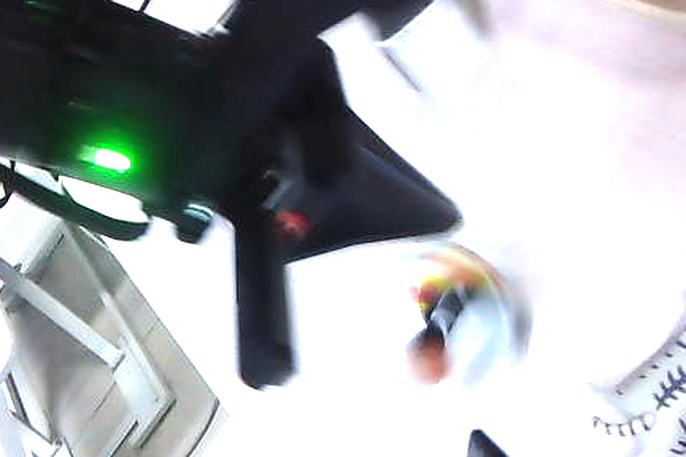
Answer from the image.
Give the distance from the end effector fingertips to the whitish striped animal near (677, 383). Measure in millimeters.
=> 211
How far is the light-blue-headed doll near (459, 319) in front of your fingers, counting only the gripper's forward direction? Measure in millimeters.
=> 158
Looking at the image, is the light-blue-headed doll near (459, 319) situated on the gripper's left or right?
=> right
